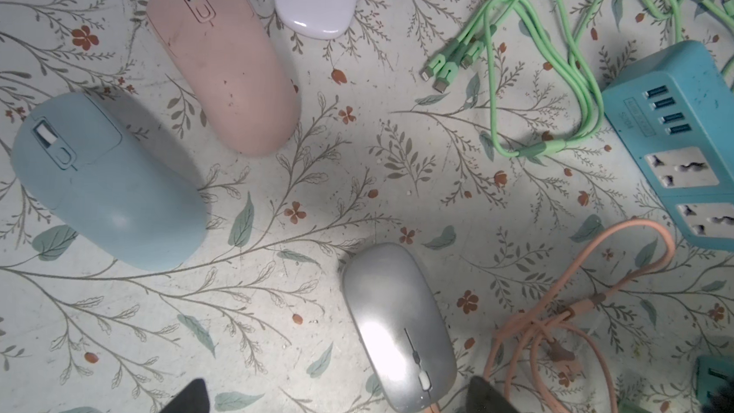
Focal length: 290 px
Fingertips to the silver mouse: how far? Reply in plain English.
I estimate 10.5 cm.

